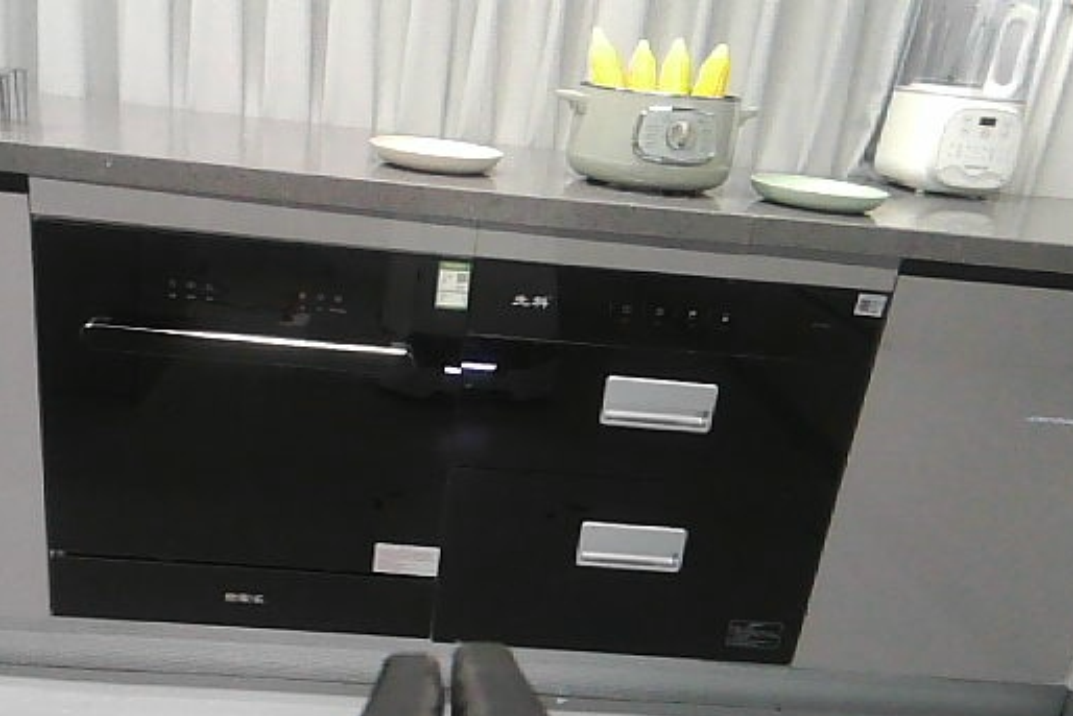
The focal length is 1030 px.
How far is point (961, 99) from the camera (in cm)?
175.1
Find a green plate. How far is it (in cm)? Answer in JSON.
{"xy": [819, 193], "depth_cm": 144.1}
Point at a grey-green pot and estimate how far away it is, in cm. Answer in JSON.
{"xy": [654, 142], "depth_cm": 142.6}
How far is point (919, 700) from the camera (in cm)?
173.2
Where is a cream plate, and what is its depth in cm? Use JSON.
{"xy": [437, 151], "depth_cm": 155.6}
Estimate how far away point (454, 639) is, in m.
1.65
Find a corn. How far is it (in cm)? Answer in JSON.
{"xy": [644, 72], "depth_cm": 157.8}
